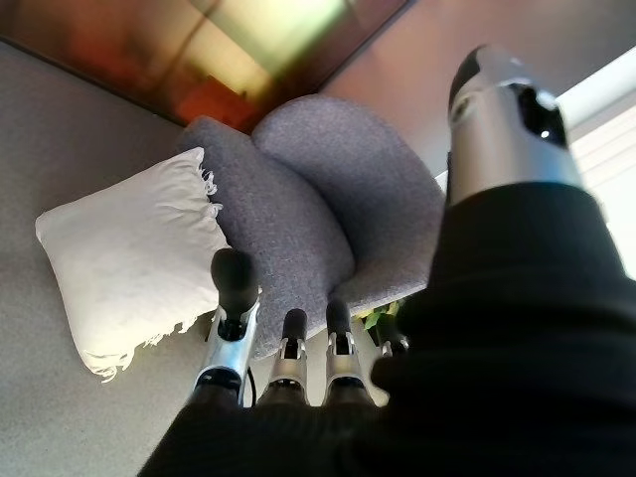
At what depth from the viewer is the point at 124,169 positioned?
0.993 metres

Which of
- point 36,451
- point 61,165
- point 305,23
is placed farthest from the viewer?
point 305,23

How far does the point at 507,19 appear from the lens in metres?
1.187

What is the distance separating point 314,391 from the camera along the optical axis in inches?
46.79

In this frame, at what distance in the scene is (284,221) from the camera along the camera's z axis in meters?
0.804

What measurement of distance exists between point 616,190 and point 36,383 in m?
2.056

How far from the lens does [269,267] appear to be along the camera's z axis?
27.09 inches

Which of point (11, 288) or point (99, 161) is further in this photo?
point (99, 161)

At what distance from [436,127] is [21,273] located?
56.23 inches

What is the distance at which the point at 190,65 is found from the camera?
118.9cm

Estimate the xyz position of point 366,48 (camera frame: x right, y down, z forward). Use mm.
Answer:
(230, -934, 1464)

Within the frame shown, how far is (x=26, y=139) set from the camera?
78.5cm

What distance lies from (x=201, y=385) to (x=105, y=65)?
4.509ft

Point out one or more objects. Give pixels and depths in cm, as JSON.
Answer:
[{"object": "cushion", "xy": [134, 260], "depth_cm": 60.3}]

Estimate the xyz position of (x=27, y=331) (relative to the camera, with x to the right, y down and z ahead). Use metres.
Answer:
(-0.564, 0.171, 0.588)

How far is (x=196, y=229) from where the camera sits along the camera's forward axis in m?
0.633

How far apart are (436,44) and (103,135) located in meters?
1.346

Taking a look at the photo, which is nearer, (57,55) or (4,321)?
(4,321)
